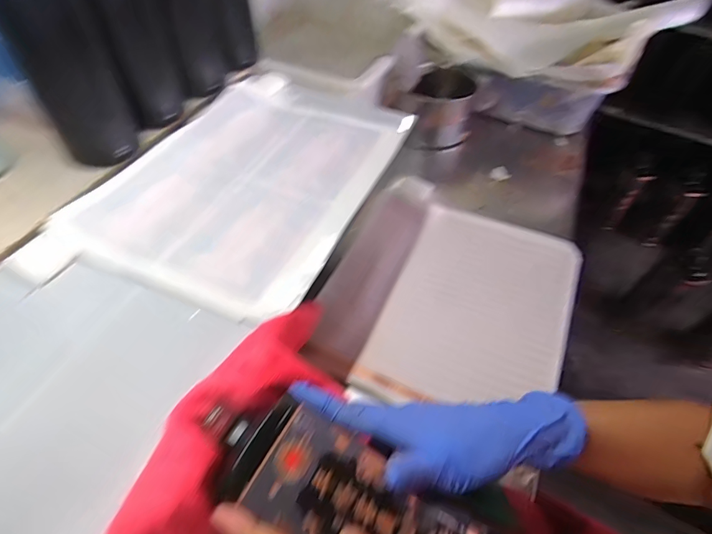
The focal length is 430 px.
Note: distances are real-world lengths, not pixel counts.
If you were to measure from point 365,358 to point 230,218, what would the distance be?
0.248 meters

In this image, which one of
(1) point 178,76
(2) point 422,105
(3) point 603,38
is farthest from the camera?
(3) point 603,38

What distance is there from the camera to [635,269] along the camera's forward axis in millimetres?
1041

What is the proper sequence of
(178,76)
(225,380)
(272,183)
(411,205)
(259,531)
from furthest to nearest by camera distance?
(411,205)
(178,76)
(272,183)
(225,380)
(259,531)

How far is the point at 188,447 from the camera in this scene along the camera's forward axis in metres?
0.261

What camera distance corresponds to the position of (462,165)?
2.373 ft

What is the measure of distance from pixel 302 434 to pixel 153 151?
38.0 cm

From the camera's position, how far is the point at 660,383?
791 millimetres

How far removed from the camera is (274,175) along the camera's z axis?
1.504 feet

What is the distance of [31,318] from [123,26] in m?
0.299

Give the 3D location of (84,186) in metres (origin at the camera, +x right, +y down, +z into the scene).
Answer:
(-0.278, -0.082, 0.436)

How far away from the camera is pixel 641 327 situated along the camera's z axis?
0.823m

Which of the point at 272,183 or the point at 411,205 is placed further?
the point at 411,205

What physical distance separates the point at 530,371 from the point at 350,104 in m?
0.424

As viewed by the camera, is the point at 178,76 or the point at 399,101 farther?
the point at 399,101

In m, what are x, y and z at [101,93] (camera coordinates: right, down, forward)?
(-0.255, -0.174, 0.427)

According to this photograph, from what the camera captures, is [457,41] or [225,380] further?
[457,41]

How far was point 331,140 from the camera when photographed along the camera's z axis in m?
0.494

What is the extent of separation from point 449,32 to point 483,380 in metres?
0.577

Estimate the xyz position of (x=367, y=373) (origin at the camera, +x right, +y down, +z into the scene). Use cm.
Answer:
(1.2, 11.0, 43.8)

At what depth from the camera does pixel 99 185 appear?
438 millimetres

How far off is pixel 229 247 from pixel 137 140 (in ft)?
0.625

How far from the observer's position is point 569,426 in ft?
0.963
